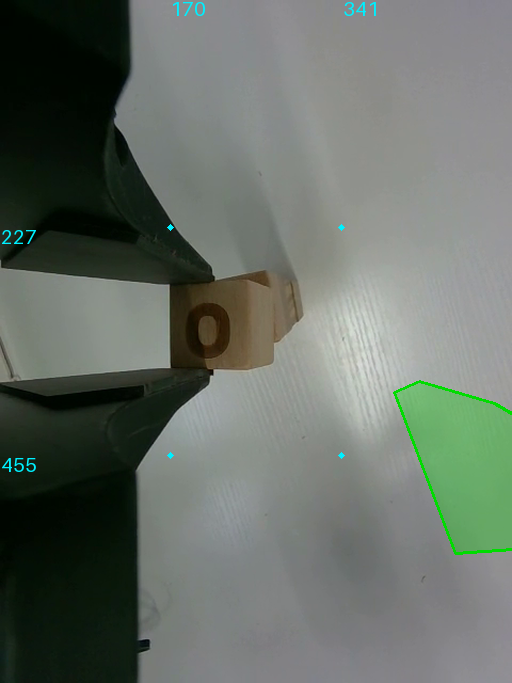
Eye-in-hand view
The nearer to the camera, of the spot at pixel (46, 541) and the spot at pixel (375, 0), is the spot at pixel (46, 541).
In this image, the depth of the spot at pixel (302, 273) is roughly 13 inches.
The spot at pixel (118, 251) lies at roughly 4 inches from the camera.
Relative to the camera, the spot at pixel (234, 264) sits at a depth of 14 inches.
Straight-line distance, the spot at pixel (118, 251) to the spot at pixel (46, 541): 3 inches.
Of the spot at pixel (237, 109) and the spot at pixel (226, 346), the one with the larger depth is the spot at pixel (237, 109).
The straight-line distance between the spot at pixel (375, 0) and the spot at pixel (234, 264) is 9 inches.
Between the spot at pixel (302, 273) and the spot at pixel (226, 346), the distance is 8 inches.
